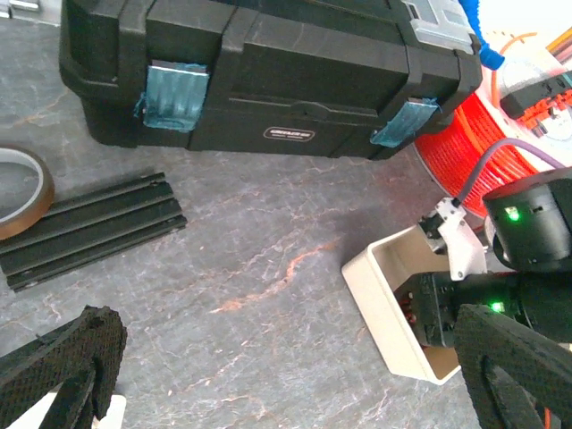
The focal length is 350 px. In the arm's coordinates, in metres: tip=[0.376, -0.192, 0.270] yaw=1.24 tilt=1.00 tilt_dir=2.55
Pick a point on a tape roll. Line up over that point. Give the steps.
Tape roll: at (22, 192)
Going straight down, the gripper lands at: (186, 388)
Offset right in the image: about -0.171 m
Offset up in the image: about 0.157 m
Image right, in the arm's axes = (cos(yaw), sin(yaw)) = (cos(1.24), sin(1.24)) = (0.325, 0.946)
Image up, in the arm's axes = (-sin(yaw), cos(yaw)) = (-0.946, 0.325)
Move = offset right * image right + offset up * image up = -0.171 * (0.325, 0.946) + 0.157 * (-0.946, 0.325) = (-0.204, -0.111) m
New position = tip + move = (0.376, -0.192) + (-0.204, -0.111) = (0.172, -0.303) m
Distance to move = sqrt((-0.204)^2 + (-0.111)^2) = 0.232 m
Lined up before moving (within 0.02 m)? 0.232 >= 0.02, so no
